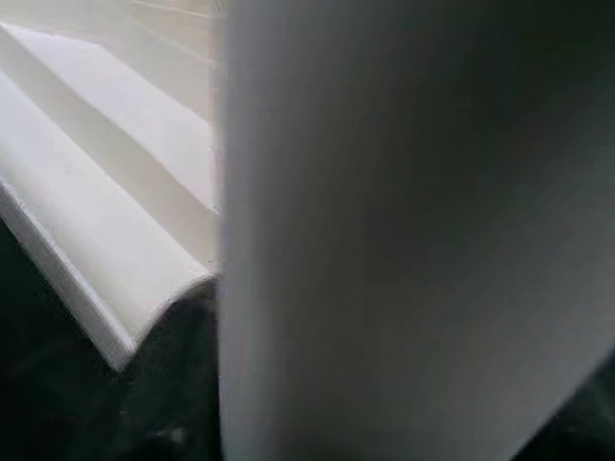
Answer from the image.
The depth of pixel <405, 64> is 0.041 metres.
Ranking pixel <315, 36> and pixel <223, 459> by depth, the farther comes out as pixel <223, 459>.
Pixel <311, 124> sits 0.043 metres from the camera.
